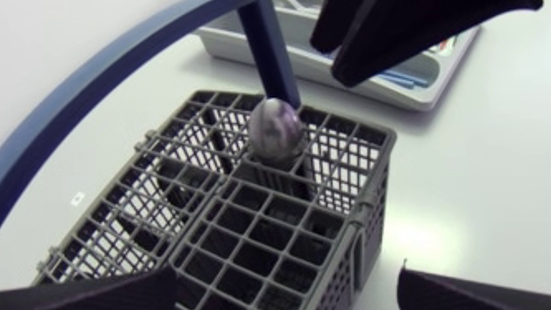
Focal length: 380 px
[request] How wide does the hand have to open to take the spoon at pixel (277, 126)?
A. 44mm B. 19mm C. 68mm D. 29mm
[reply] D
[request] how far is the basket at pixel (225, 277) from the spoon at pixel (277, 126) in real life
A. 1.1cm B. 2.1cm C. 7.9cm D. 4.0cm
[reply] C
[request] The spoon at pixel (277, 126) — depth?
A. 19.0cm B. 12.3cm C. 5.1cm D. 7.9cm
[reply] A
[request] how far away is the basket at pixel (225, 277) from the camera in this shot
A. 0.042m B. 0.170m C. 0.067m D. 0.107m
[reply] B
